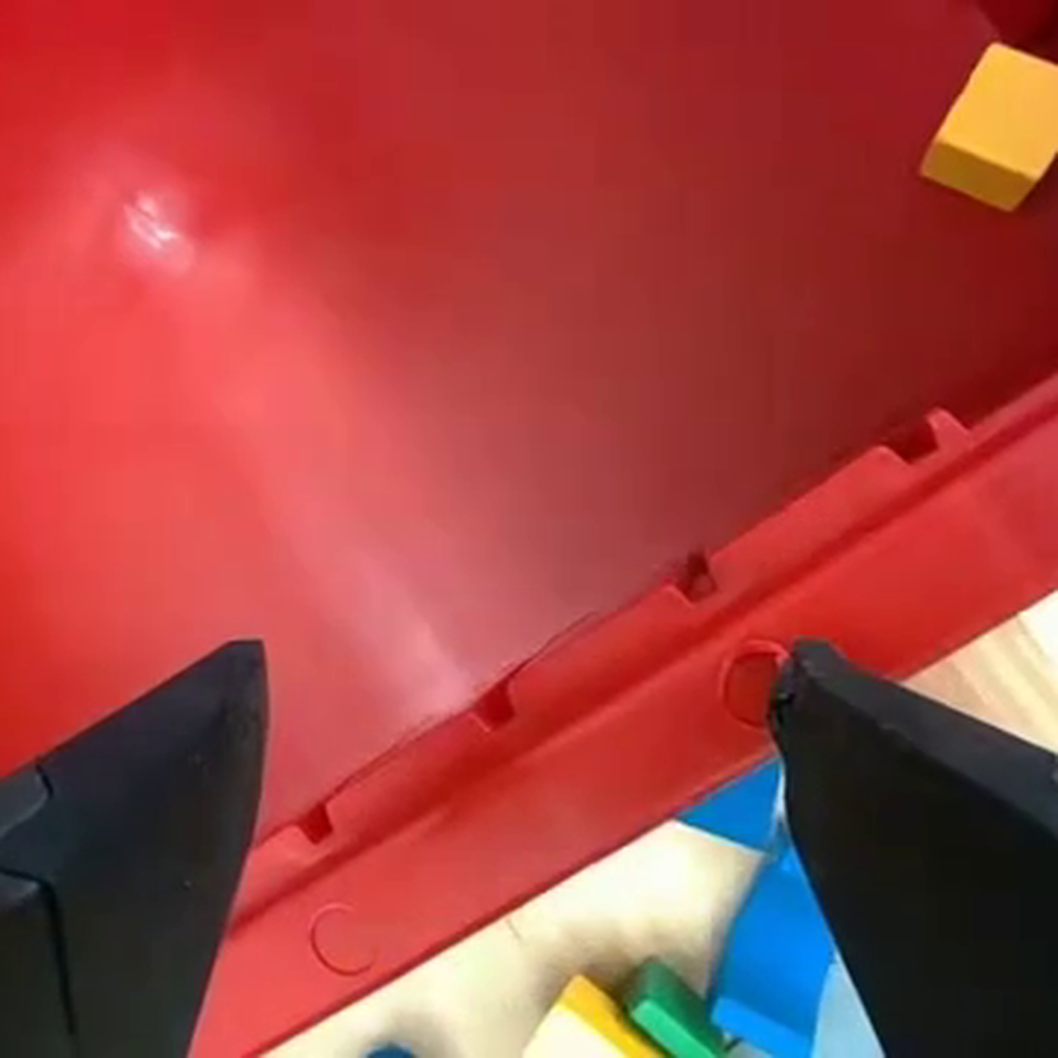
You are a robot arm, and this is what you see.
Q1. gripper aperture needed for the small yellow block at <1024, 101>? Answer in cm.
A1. 2.9 centimetres.

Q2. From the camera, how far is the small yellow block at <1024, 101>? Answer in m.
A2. 0.262 metres.

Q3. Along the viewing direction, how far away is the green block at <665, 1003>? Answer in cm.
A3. 29.9 centimetres.

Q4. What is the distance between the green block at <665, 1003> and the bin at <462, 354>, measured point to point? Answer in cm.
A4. 22.1 centimetres.

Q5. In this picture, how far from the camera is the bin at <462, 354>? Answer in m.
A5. 0.331 metres.

